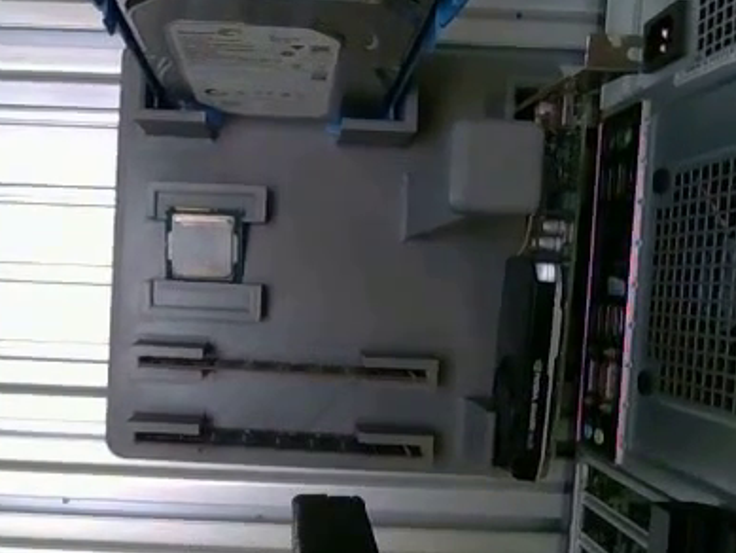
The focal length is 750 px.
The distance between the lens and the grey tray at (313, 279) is 36.8 centimetres.
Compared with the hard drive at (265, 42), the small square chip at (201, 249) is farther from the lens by 9.2 centimetres.
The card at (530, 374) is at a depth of 30.9 centimetres.
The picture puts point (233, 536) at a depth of 37.1 centimetres.
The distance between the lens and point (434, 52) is 37.8 centimetres.
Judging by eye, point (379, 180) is 37.2 centimetres from the camera.
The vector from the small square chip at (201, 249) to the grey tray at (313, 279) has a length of 5.6 centimetres.
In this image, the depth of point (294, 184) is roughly 36.7 centimetres.
